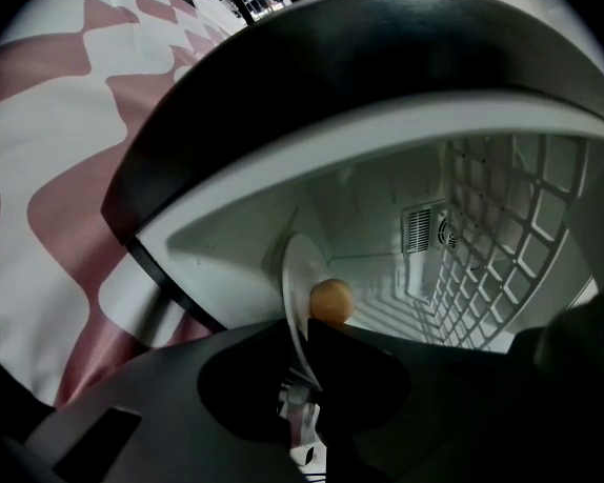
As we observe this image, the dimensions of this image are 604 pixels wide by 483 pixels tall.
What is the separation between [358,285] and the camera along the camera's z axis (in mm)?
333

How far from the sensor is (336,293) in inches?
5.51

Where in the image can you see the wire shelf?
(512,219)

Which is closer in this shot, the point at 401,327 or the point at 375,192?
the point at 375,192

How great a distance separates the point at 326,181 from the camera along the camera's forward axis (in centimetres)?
22.0

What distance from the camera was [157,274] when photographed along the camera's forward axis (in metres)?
0.056

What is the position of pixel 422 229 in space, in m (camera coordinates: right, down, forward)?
(0.212, -0.021, 0.240)

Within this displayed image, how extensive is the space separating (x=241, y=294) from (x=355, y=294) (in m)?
0.326

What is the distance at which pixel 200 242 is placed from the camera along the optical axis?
0.196ft

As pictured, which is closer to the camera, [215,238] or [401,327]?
[215,238]

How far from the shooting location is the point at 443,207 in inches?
7.94

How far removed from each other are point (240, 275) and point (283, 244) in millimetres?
62

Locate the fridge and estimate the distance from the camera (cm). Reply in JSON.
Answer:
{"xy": [365, 209], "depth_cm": 23.6}

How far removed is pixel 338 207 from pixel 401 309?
280 millimetres

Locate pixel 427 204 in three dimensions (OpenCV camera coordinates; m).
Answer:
(0.202, -0.060, 0.214)

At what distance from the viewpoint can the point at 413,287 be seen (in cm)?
31.5

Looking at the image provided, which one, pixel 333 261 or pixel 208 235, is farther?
pixel 333 261

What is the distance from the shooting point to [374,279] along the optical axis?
12.50 inches

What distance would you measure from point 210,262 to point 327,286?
106 millimetres
